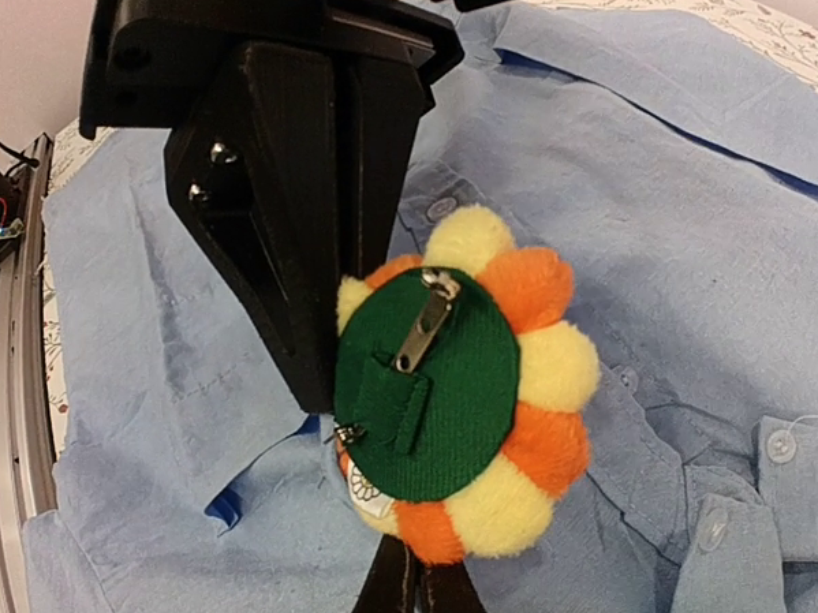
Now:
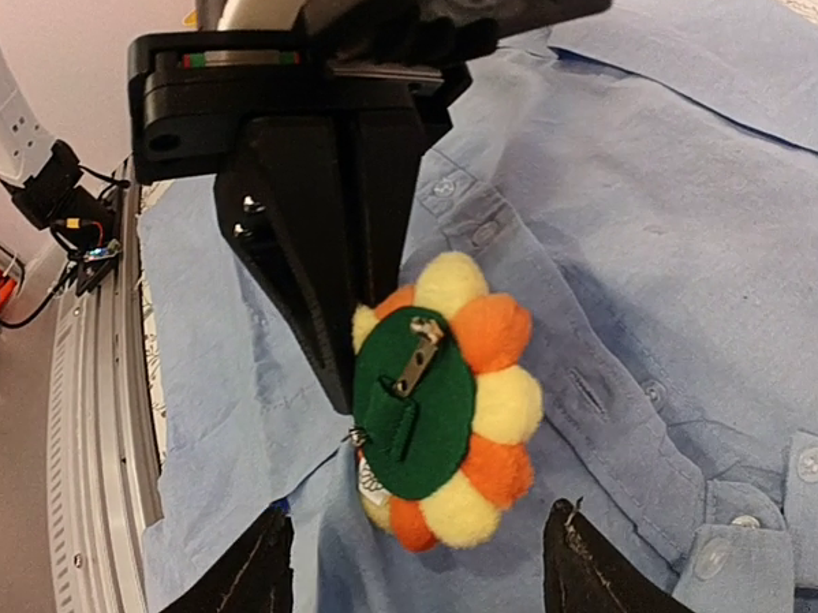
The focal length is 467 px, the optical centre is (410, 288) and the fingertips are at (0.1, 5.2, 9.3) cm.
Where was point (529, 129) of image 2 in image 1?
[478, 115]
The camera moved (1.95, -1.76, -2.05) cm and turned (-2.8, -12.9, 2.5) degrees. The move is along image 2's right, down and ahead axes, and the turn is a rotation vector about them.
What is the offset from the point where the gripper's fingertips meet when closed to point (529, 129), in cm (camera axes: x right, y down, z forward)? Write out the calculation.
Same point in image 1: (478, 115)
Lens distortion: too large to triangulate
Depth by eye ≈ 25.6 cm
Right of the camera ≈ 6.9 cm
Down from the camera ≈ -9.4 cm
From the fingertips = (right, down, depth) - fingertips = (6.9, -9.4, 25.6) - (0.1, 5.2, 9.3) = (6.8, -14.6, 16.3) cm
If I closed now, would that point be between the fingertips? no
